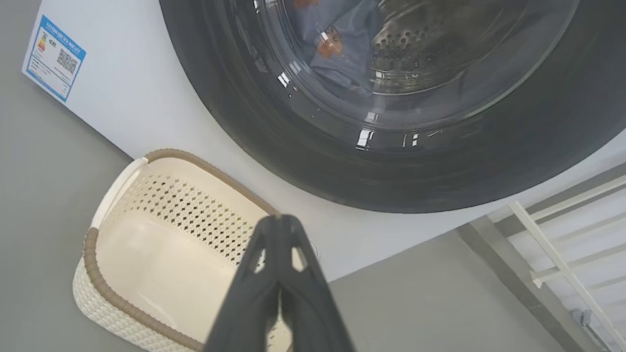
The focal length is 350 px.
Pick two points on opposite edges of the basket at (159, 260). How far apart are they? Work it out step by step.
True size ~ 23.0 cm
Endpoints: (120, 337), (210, 164)
Size in the image = sqrt((210 - 120)**2 + (337 - 164)**2) = 195 px
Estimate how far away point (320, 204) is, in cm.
50.5
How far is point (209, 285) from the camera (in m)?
0.546
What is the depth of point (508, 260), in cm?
147.4
